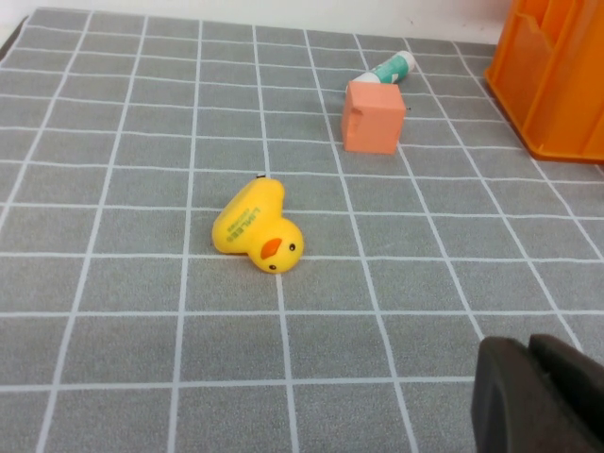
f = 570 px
Q1. What's the actual width across the duck at [258, 228]? Use meters.
A1. 0.045 m

Q2. Work out how far the duck at [258, 228] is from the camera's viewpoint. Use meters.
A2. 0.293 m

